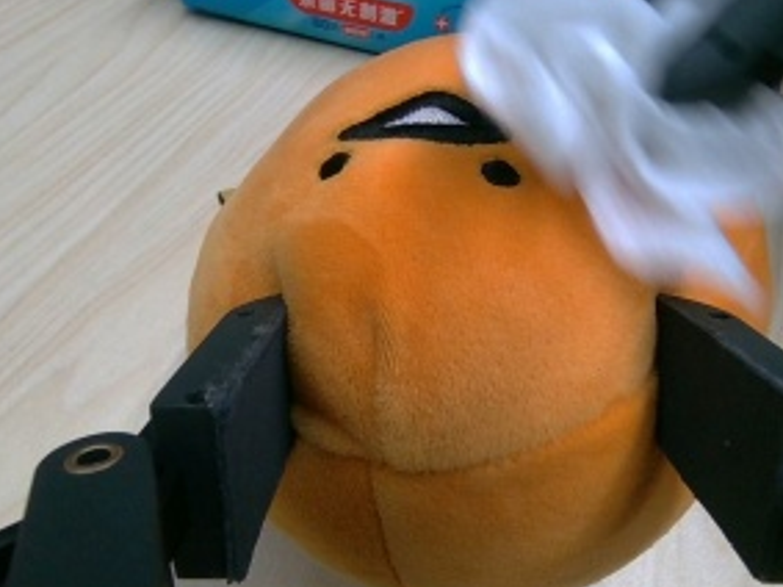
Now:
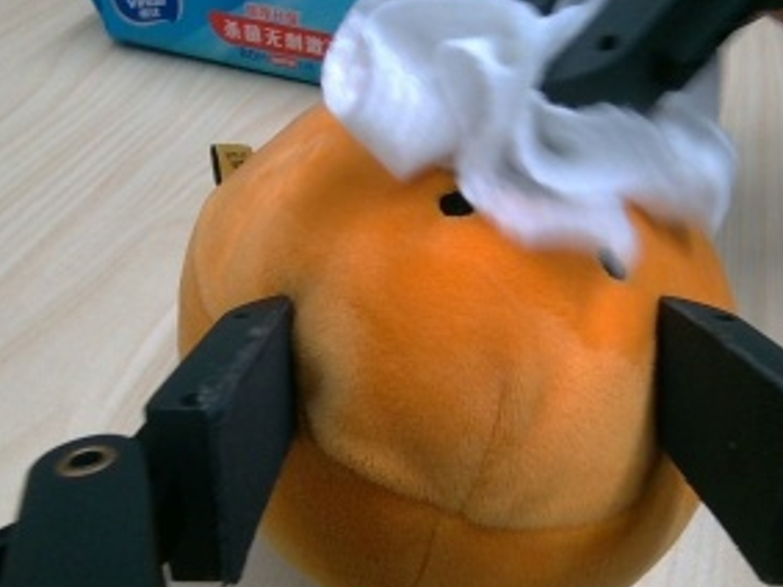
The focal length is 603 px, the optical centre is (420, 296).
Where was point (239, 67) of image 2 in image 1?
[309, 37]
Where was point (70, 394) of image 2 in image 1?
[159, 346]
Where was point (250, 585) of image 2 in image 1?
hidden
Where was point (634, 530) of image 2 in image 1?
on the gripper
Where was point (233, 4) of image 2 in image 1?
out of view
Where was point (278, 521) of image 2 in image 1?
on the gripper
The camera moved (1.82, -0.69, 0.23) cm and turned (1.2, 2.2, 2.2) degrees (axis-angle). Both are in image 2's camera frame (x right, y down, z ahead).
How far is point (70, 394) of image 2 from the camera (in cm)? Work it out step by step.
In image 1: (159, 346)
Lens distortion: small
With the camera's turn undone = (159, 346) rotated by (-1.2, -2.2, -2.2) degrees = (133, 370)
Parallax in x = 133 - 70 = 63 px
Pixels from centre = 133 - 420 = -287 px
Depth = (focal length * move right - pixels from centre * move ahead) / parallax = (603 * 1.82 - (-287) * 0.23) / 63 = (1097.46 - (-66.01)) / 63 = 1163.47 / 63 = 18.5 cm
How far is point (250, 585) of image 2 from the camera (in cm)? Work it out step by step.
In image 1: hidden, so can't triangulate
Depth ≈ 15.1 cm
